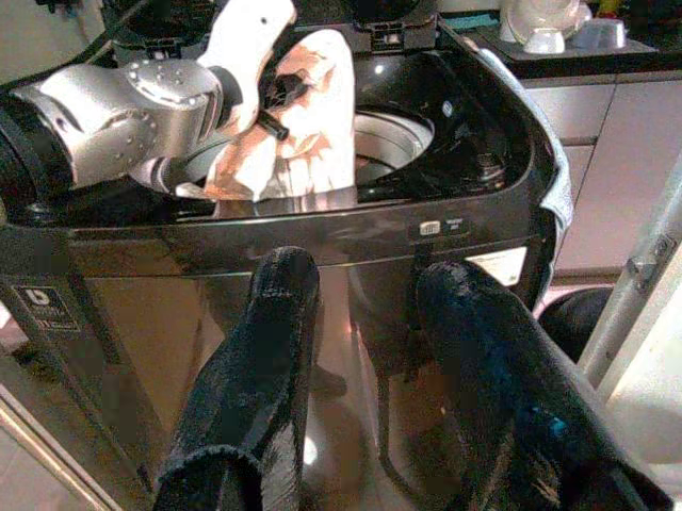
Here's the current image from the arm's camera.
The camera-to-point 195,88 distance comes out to 281 millimetres.
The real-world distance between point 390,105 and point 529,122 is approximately 288 millimetres.
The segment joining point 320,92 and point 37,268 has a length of 287 millimetres.
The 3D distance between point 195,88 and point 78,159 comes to 90 millimetres.
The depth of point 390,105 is 681 millimetres.
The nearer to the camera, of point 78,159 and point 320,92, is point 78,159.
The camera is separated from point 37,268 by 346 millimetres.
